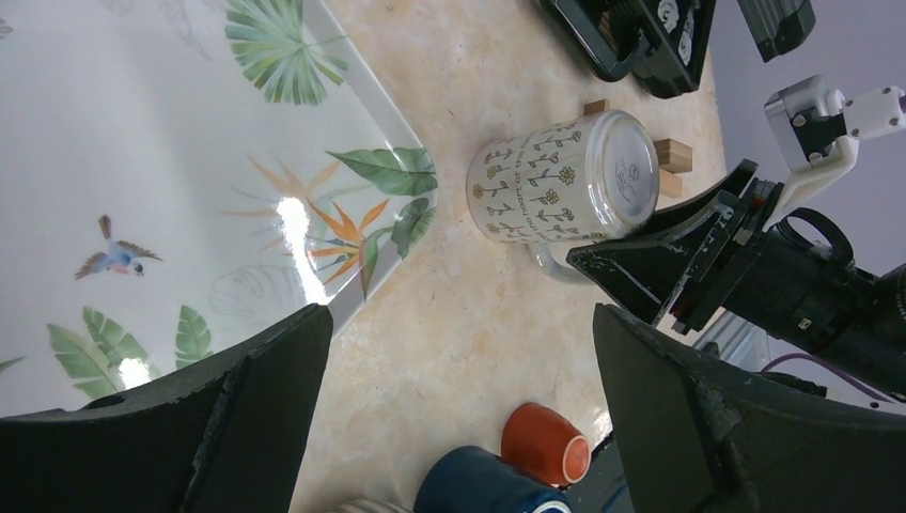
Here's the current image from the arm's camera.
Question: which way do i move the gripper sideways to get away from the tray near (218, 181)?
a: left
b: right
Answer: b

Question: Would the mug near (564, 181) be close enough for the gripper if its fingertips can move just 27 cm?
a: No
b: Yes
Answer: b

